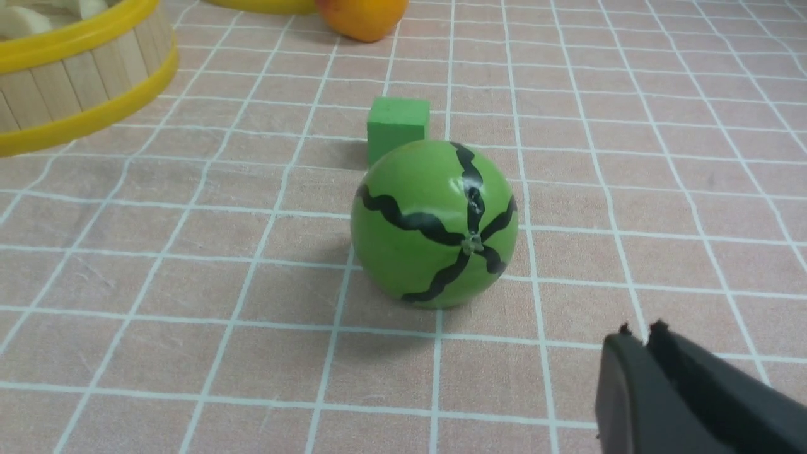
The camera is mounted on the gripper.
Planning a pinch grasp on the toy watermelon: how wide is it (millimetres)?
approx. 73 millimetres

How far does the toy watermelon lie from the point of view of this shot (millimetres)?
approx. 228 millimetres

